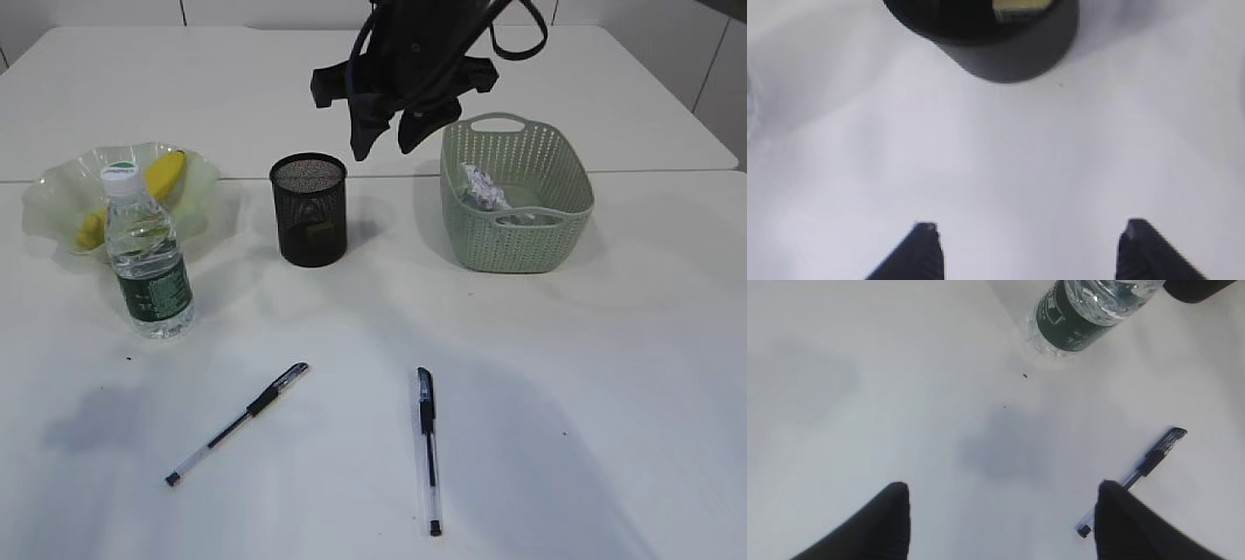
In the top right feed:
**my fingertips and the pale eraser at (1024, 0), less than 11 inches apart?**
yes

